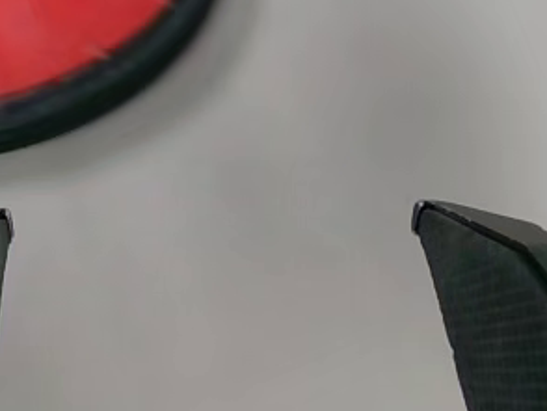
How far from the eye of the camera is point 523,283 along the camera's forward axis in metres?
0.08

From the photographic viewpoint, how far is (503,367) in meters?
0.09

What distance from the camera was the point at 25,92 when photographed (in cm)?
21.9

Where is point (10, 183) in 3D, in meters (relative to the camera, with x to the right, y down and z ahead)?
(-0.086, -0.007, 0.232)

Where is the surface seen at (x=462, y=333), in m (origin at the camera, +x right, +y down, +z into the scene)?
(0.023, 0.016, 0.100)

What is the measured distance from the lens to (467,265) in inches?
3.81

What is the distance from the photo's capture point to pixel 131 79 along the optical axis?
23.3 cm

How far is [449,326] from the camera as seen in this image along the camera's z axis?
0.10 metres

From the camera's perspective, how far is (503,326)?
0.09 m

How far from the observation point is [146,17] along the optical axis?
0.24 metres

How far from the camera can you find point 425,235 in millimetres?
113
